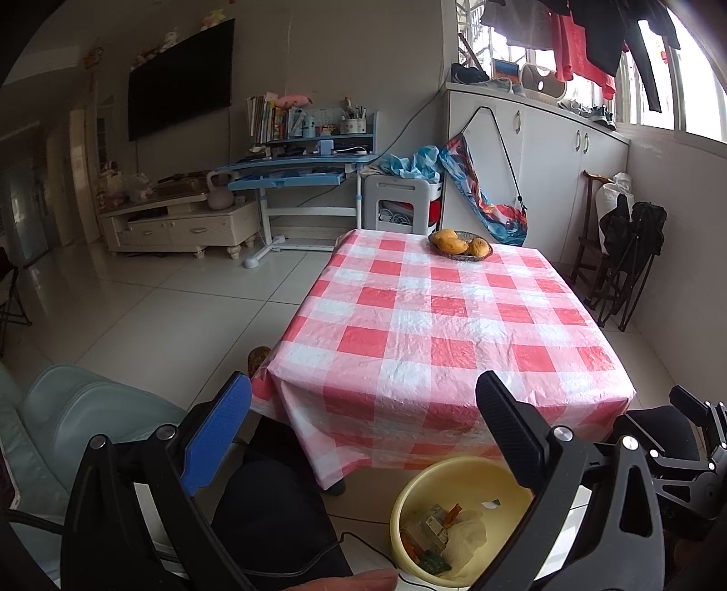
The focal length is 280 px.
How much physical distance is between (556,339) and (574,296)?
17.5 cm

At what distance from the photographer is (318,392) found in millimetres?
285

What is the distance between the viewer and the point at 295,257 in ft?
5.23

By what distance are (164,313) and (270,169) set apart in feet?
2.83

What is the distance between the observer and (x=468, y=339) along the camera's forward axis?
345 mm

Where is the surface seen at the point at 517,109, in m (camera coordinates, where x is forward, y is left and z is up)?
(1.000, -0.776, 0.926)

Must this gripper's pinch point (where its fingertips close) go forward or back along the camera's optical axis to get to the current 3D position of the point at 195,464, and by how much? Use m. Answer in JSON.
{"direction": "back", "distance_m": 0.069}

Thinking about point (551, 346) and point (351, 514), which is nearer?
point (551, 346)

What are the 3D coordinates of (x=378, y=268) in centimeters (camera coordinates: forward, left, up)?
(51.6, -3.1, 5.1)

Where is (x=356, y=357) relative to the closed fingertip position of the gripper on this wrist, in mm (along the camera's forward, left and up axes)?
(186, 6, -36)

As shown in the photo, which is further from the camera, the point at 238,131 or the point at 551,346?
the point at 238,131

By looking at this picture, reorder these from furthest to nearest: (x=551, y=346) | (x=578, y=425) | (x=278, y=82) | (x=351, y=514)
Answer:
(x=278, y=82) → (x=351, y=514) → (x=551, y=346) → (x=578, y=425)

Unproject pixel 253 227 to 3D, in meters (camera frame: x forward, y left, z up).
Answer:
(1.615, 0.671, 0.423)

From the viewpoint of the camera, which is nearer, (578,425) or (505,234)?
(578,425)

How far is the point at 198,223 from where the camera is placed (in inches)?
57.48

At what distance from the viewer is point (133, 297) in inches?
48.18

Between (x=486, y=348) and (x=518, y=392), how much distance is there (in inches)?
3.11

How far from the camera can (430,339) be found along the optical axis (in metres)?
0.35

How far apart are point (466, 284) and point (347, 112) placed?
1.32 metres

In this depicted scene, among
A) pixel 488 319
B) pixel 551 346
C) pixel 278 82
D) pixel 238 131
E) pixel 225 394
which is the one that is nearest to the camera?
pixel 225 394

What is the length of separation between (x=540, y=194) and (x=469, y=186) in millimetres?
433

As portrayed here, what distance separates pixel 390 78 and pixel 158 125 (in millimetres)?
1776

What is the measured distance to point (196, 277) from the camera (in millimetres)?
1396

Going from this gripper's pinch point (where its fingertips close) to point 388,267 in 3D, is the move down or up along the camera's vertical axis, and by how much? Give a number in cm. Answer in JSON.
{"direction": "up", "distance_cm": 8.7}

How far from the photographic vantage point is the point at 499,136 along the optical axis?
110.2 centimetres

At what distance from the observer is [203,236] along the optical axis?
149.8 cm

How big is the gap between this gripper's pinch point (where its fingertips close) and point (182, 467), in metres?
0.09
